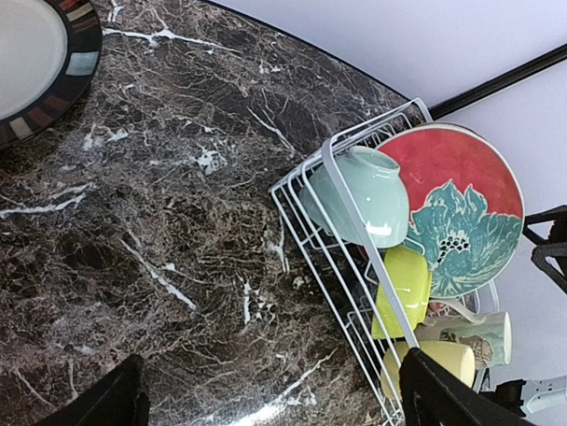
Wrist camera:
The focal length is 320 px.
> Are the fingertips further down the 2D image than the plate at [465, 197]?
Yes
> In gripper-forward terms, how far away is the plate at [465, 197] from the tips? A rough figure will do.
0.23 meters
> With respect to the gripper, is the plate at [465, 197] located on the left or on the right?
Right
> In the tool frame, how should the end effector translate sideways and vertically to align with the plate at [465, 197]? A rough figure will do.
Right by 0.22 meters / down by 0.04 meters
